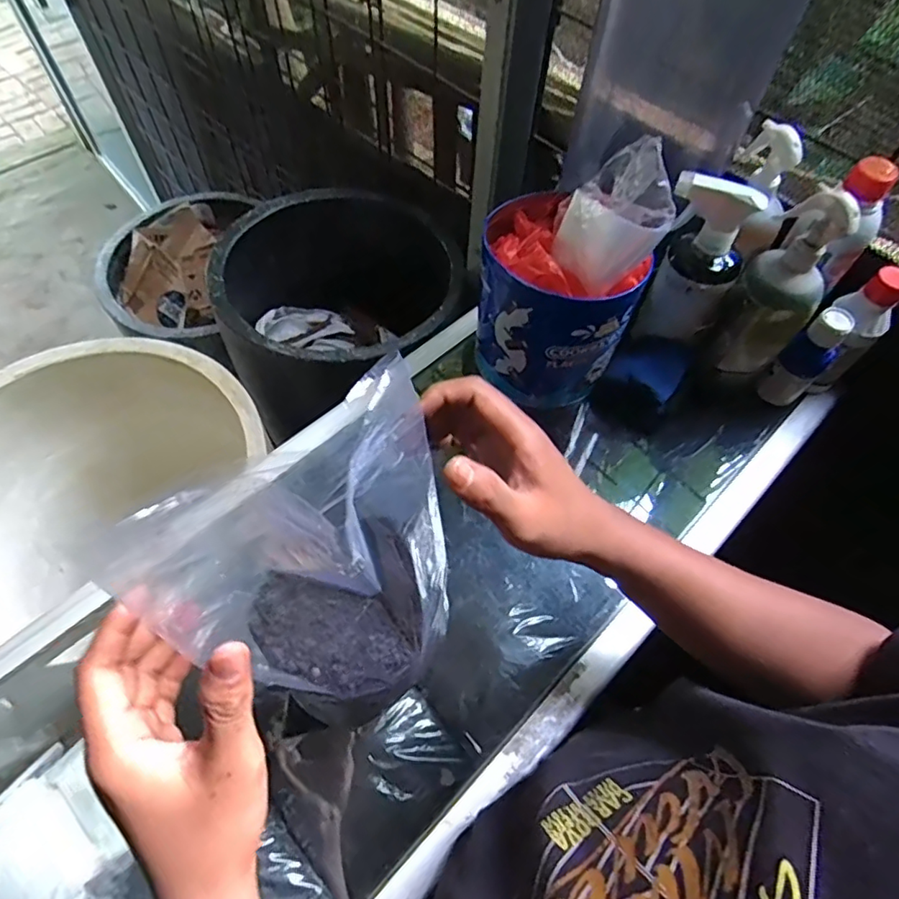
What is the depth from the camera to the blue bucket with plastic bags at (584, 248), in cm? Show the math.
Edges: (644, 136), (525, 407)
Actual size across the line of sight ≈ 28.5 cm
Size in pixels = √((644 - 525)² + (407 - 136)²) = 296 px
Focal length ≈ 560 px
Depth = focal length × actual size / size in pixels = 560 × 28.5 / 296 = 53.9 cm
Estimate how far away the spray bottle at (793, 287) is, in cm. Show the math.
Edges: (841, 188), (725, 381)
Actual size across the line of sight ≈ 21.2 cm
Size in pixels = √((841 - 725)² + (381 - 188)²) = 225 px
Depth = focal length × actual size / size in pixels = 560 × 21.2 / 225 = 52.8 cm
